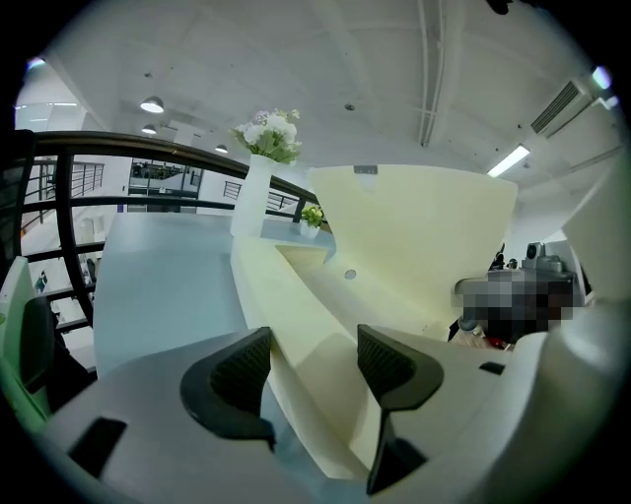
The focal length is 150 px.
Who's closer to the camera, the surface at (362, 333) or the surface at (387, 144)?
the surface at (362, 333)

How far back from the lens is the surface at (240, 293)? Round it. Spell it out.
eighteen centimetres

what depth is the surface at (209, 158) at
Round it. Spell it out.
fifty centimetres

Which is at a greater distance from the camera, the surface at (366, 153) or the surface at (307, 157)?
the surface at (307, 157)

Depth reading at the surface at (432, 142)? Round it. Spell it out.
two hundred forty-four centimetres

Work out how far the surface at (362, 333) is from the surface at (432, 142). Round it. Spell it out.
four hundred forty-seven centimetres

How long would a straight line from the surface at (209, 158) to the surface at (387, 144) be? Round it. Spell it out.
four hundred eight centimetres

